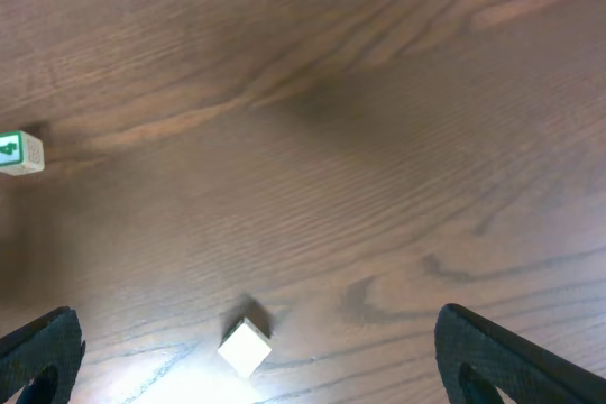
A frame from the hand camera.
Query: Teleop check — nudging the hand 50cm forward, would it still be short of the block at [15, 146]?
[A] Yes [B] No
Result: B
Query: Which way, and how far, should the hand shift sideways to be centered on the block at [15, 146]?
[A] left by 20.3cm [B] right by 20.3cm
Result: A
